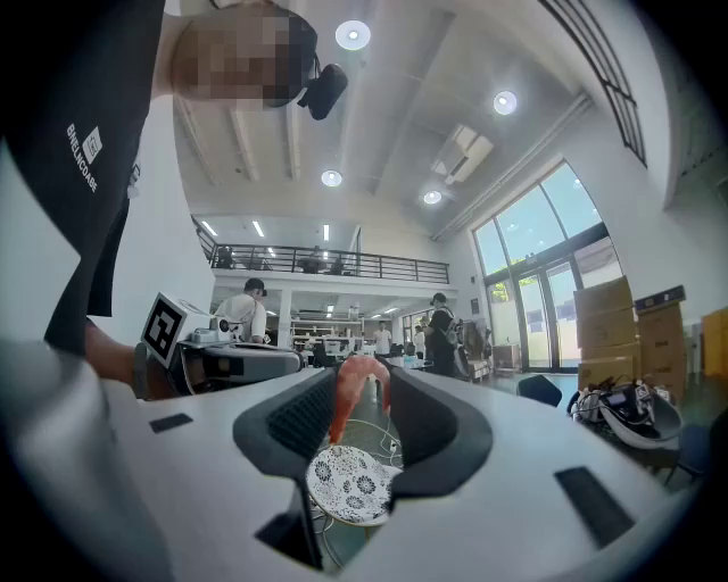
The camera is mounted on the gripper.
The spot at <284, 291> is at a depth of 4.39 m.
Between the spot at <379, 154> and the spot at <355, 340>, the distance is 5.45 m.
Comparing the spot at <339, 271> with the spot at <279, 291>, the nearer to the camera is the spot at <279, 291>.
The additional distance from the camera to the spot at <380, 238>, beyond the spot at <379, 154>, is 1.42 m.
